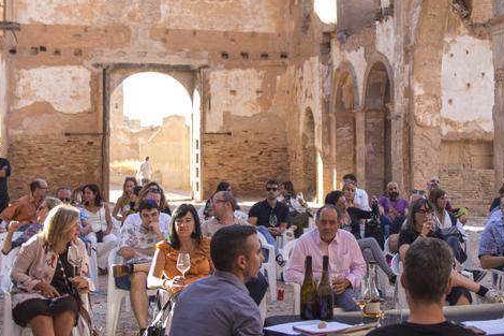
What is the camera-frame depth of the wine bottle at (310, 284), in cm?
463.7
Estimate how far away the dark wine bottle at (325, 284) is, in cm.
419.5
